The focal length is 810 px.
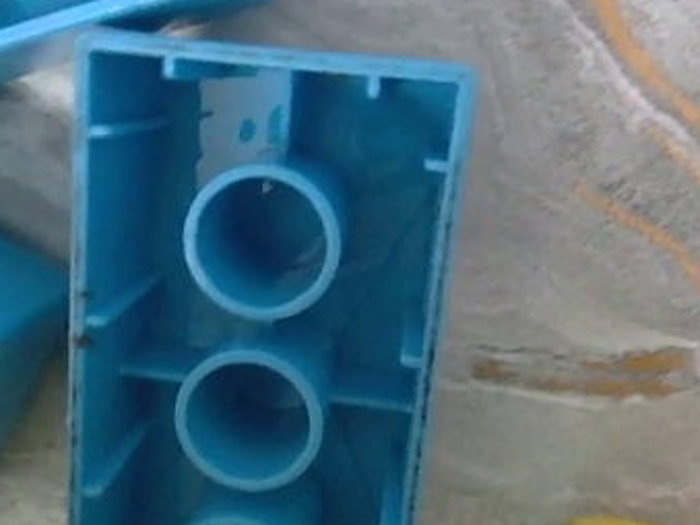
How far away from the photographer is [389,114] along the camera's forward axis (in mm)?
78

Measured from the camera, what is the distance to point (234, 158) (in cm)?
7.9

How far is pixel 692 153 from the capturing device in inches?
3.29

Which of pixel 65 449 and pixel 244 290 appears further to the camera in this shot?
pixel 65 449

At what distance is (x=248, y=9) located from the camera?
0.272 feet

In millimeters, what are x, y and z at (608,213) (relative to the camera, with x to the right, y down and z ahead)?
(27, -5, 86)

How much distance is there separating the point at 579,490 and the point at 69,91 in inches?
2.86

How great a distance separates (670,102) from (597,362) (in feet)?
0.094

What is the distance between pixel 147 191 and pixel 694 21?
5.7cm

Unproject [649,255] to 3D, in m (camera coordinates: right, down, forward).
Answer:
(0.032, -0.001, 0.086)

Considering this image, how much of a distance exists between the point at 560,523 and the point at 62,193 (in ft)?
0.223

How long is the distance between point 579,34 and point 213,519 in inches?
2.33

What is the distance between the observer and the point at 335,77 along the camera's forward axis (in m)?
0.077

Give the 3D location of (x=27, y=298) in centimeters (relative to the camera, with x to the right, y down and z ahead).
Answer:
(-3.3, 0.4, 8.2)

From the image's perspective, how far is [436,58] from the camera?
83 millimetres

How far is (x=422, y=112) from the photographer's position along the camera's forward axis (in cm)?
7.8

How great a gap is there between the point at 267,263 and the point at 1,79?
3.5 cm

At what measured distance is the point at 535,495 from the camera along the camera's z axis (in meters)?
0.093

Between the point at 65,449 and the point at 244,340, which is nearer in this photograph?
the point at 244,340

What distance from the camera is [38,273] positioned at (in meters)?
0.087

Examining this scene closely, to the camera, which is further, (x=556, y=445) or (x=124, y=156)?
(x=556, y=445)
